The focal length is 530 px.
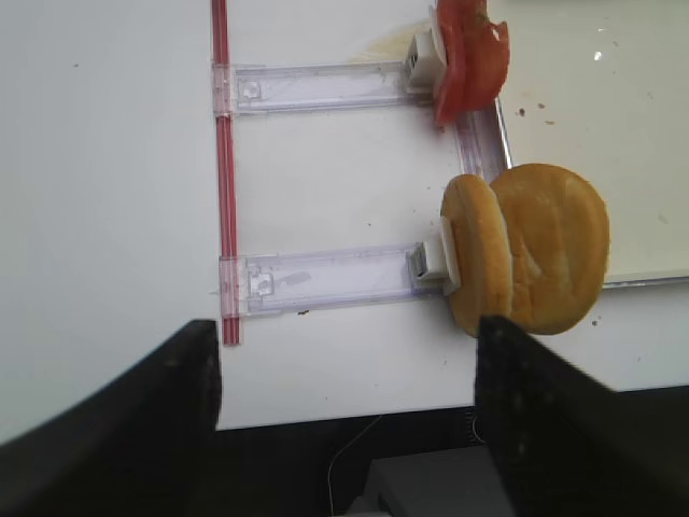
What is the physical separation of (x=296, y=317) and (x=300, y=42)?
19.9cm

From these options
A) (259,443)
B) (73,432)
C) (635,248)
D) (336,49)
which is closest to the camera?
(73,432)

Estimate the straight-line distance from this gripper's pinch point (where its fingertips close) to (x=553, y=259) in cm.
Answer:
18.4

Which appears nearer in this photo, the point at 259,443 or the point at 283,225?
the point at 283,225

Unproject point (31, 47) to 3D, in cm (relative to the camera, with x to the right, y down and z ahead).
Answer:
(-22.0, -13.1, 37.3)

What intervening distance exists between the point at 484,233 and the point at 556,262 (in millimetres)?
48

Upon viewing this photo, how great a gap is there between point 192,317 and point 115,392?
0.822 ft

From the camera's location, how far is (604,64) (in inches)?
15.36

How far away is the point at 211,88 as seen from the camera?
14.60 inches

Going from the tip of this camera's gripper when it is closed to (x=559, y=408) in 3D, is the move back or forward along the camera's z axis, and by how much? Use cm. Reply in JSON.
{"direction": "back", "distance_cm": 4.2}

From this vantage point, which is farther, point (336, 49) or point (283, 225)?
point (336, 49)

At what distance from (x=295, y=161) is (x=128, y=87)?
127 millimetres

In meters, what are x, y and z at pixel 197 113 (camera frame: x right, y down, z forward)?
(-0.102, -0.083, 0.365)

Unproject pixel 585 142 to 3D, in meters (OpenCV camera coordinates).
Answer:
(0.168, -0.064, 0.372)

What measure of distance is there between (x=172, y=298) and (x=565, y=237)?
23.0 cm

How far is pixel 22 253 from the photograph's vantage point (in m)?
0.332

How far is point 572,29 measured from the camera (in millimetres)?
398

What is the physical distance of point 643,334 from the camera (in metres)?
0.340

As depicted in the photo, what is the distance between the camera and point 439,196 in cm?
35.8

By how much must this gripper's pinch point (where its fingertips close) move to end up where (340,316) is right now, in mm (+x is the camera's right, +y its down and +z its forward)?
(-4, 24, 211)

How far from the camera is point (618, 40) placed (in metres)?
0.397

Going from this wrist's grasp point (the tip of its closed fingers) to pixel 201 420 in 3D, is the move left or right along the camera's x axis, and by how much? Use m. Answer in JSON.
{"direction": "left", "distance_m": 0.030}

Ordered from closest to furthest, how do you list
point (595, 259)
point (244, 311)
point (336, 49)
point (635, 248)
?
1. point (595, 259)
2. point (244, 311)
3. point (635, 248)
4. point (336, 49)

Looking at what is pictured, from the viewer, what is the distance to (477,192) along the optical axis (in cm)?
26.2

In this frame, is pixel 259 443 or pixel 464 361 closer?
pixel 464 361

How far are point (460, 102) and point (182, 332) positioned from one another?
0.877ft

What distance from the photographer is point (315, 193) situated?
1.159 ft
